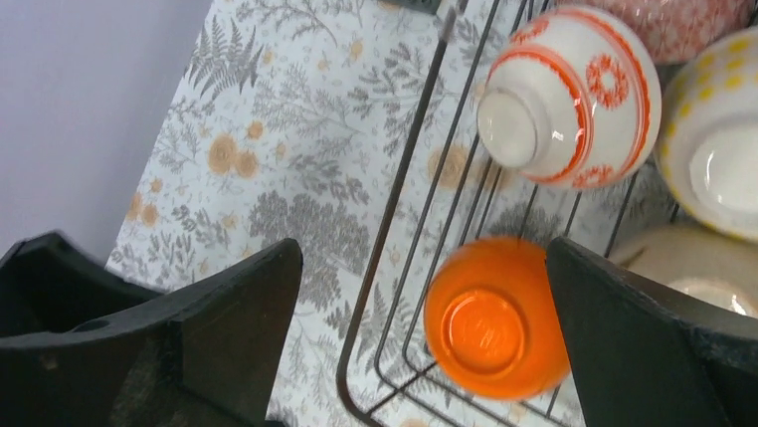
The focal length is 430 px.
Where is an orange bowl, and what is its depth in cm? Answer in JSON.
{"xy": [493, 332], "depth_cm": 26.6}
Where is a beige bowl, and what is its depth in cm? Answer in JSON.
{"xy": [718, 268], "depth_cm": 21.9}
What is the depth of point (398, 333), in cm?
38.0
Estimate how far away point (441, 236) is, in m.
0.371
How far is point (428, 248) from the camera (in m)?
0.375
